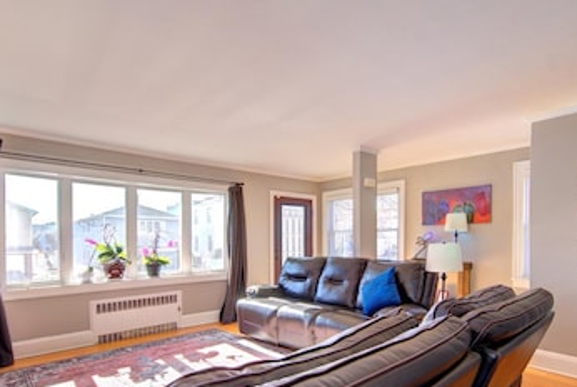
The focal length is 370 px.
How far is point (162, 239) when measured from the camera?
4.90 m

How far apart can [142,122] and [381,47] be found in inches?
93.7

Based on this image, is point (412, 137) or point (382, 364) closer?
point (382, 364)

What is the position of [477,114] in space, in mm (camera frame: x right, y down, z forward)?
(1651, -651, 3123)

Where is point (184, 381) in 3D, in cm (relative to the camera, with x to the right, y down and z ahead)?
(-23, 44, 83)

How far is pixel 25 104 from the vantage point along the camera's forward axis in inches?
132

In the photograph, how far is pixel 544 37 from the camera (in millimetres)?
1979

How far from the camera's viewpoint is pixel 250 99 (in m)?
3.03

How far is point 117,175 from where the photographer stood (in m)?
4.53

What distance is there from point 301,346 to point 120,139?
2869 millimetres

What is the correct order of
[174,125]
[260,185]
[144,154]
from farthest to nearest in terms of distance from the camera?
[260,185] > [144,154] > [174,125]

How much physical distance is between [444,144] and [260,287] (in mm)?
2687

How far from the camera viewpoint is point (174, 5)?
1.94m

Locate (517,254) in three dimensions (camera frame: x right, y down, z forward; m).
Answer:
(2.62, 0.70, 3.82)

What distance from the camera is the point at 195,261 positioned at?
5158 millimetres

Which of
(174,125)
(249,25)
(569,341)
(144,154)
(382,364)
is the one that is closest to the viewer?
(382,364)

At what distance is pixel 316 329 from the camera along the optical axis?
3236mm

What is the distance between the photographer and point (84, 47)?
2396 millimetres

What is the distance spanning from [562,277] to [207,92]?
3248 mm

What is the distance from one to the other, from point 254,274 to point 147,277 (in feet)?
5.07

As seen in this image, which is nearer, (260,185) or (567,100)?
(567,100)

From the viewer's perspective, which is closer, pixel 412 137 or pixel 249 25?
pixel 249 25

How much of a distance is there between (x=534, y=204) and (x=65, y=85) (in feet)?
12.5
